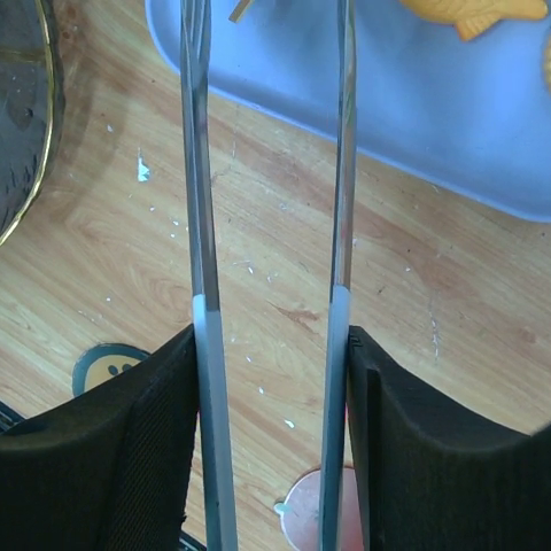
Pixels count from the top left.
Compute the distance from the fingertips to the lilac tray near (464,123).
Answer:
0.127m.
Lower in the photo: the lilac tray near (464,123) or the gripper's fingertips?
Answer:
The gripper's fingertips.
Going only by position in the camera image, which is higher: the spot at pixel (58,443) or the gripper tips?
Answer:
The gripper tips.
